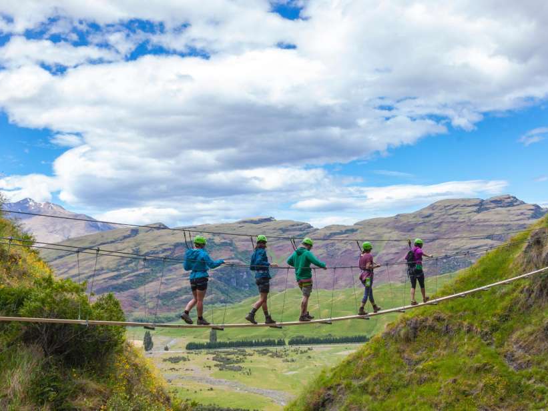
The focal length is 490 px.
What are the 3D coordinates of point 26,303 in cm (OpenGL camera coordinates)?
(-877, -347, -1750)

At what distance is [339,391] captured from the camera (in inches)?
1072

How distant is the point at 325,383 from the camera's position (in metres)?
28.5

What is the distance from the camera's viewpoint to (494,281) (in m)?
26.2

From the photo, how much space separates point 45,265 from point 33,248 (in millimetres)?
1412

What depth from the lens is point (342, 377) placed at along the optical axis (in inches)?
1098

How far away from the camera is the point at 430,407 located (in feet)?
72.9

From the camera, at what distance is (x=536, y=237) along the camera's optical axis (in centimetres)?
2478

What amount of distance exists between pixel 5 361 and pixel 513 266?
2365 cm

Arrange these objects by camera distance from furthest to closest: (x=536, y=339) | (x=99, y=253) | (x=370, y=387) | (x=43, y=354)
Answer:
(x=370, y=387) > (x=536, y=339) > (x=43, y=354) > (x=99, y=253)

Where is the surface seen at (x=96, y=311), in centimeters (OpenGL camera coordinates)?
(-724, -435, -2008)

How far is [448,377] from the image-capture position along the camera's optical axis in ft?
75.1

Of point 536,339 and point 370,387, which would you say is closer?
point 536,339

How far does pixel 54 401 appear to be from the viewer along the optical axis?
16439 mm

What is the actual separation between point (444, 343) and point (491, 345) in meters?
2.59

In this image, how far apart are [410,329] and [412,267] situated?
35.6 feet

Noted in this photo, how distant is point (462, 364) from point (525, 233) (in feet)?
30.9

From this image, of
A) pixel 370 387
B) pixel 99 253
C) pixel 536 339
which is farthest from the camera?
pixel 370 387

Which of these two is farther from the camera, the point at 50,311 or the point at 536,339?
the point at 536,339

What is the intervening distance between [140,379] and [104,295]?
4436 mm

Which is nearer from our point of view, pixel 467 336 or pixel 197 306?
pixel 197 306

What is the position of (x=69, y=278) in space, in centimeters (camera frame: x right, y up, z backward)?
(-804, -288, -1942)

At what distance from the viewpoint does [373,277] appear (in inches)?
657
